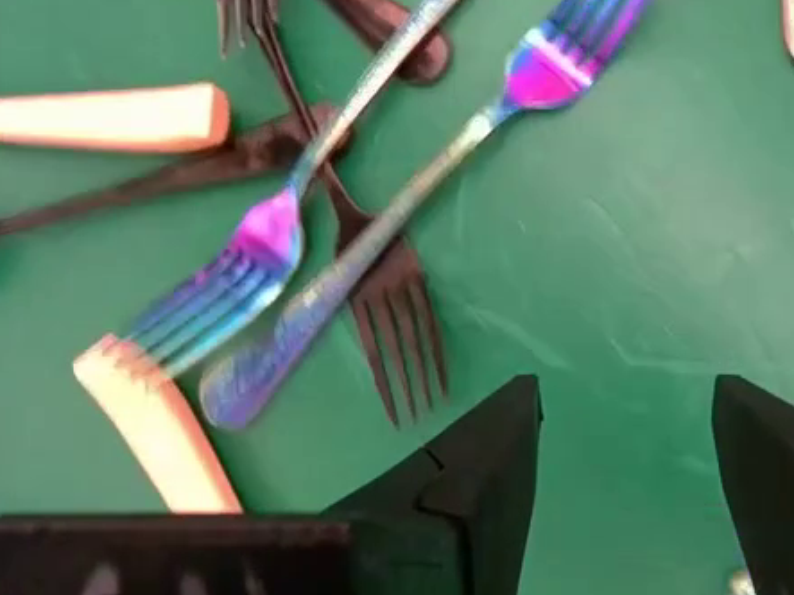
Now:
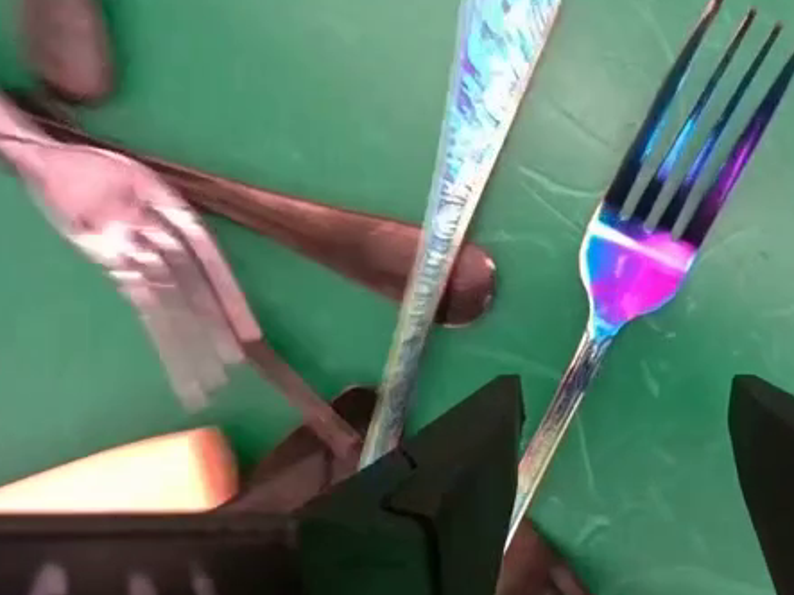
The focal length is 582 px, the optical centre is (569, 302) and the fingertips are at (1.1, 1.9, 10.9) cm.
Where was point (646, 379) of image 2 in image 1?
[523, 160]
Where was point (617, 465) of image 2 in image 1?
[482, 222]
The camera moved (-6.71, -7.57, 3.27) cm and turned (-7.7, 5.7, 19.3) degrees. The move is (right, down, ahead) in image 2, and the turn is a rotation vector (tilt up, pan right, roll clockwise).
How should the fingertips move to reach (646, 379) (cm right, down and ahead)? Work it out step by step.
In image 1: (523, 160)
Lens distortion: small
With the camera's turn undone = (523, 160) rotated by (7.7, -5.7, -19.3) degrees = (401, 107)
Shift in y = 107 − 379 = -272 px
Pixels from centre = 107 − 302 = -195 px
Depth = (focal length × move down − pixels from centre × move ahead) / shift = (582 × (-7.57) − (-195) × 3.27) / (-272) = (-4405.74 − (-637.65)) / (-272) = -3768.09 / (-272) = 13.9 cm
Right of the camera = (x − centre x) × depth / focal length = (646 − 569) × 13.9 / 582 = 1.8 cm
Down from the camera = (y − centre y) × depth / focal length = (379 − 302) × 13.9 / 582 = 1.8 cm
Offset = (right, down, depth) − fingertips = (1.8, 1.8, 13.9) − (1.1, 1.9, 10.9) = (0.7, -0.1, 3.0) cm
Would closing now pinch that exact spot? no
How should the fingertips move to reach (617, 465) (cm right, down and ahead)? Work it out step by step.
In image 1: (482, 222)
Lens distortion: small
With the camera's turn undone = (482, 222) rotated by (7.7, -5.7, -19.3) degrees = (384, 184)
Shift in y = 184 − 465 = -281 px
Pixels from centre = 184 − 302 = -118 px
Depth = (focal length × move down − pixels from centre × move ahead) / shift = (582 × (-7.57) − (-118) × 3.27) / (-281) = (-4405.74 − (-385.86)) / (-281) = -4019.88 / (-281) = 14.3 cm
Right of the camera = (x − centre x) × depth / focal length = (617 − 569) × 14.3 / 582 = 1.2 cm
Down from the camera = (y − centre y) × depth / focal length = (465 − 302) × 14.3 / 582 = 4.0 cm
Offset = (right, down, depth) − fingertips = (1.2, 4.0, 14.3) − (1.1, 1.9, 10.9) = (0.1, 2.1, 3.4) cm
Would closing now pinch that exact spot? no
